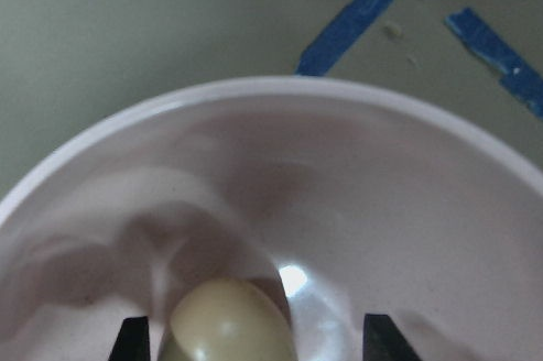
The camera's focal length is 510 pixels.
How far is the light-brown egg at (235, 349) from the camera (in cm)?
14.5
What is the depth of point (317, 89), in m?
0.10
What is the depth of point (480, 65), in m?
0.16
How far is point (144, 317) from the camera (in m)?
0.15
